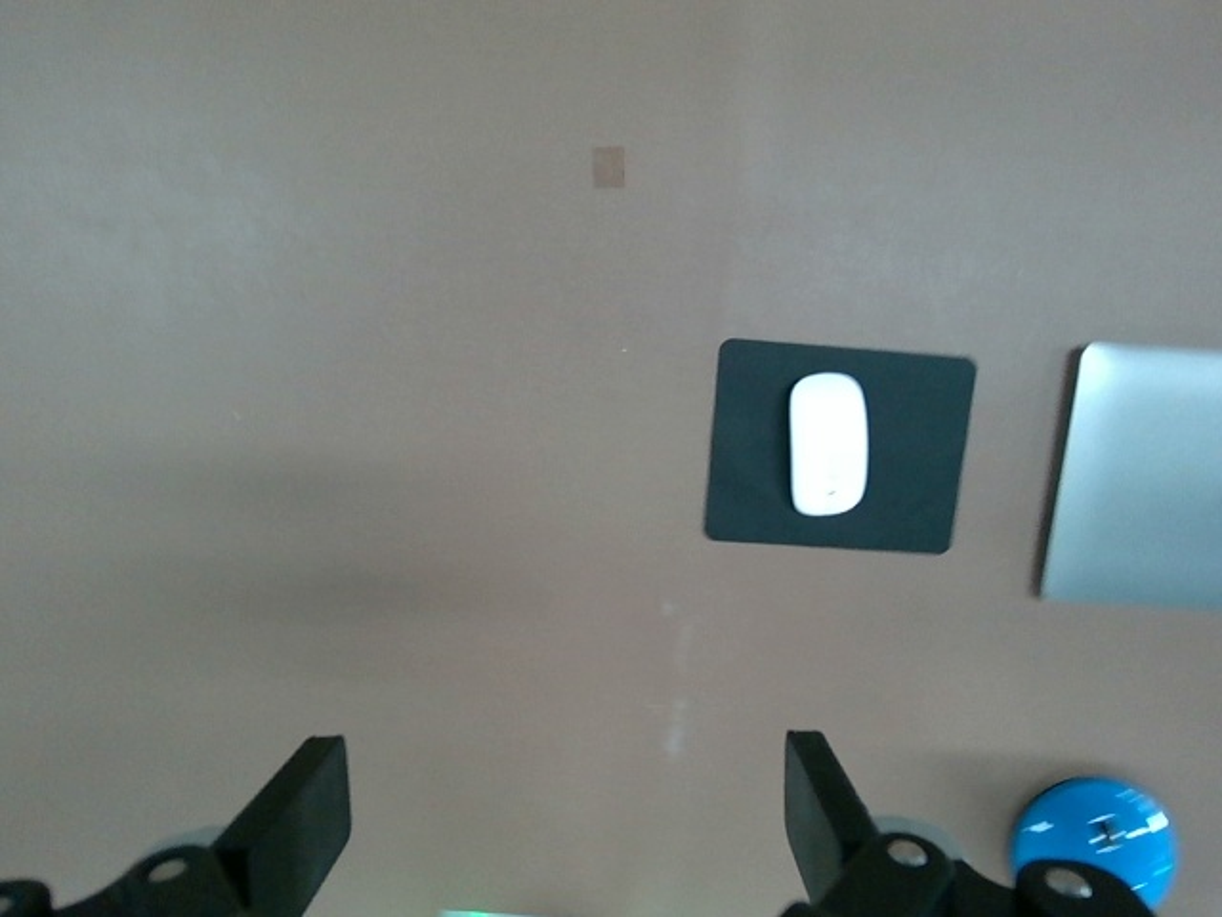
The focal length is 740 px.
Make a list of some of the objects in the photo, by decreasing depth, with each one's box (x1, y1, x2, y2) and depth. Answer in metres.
- blue round object: [1012, 778, 1178, 907]; 0.627 m
- silver laptop: [1043, 344, 1222, 609]; 0.606 m
- black mouse pad: [705, 340, 976, 554]; 0.586 m
- white computer mouse: [789, 373, 869, 516]; 0.575 m

